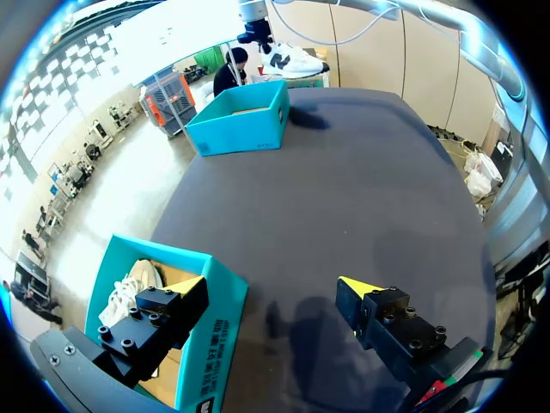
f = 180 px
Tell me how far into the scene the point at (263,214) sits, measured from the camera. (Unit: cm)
41.5cm
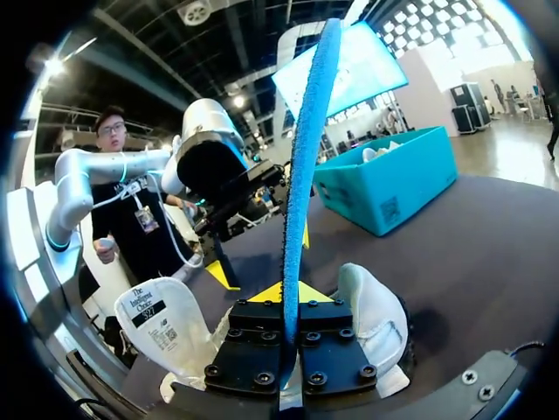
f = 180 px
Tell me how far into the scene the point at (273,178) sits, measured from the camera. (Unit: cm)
20.4cm
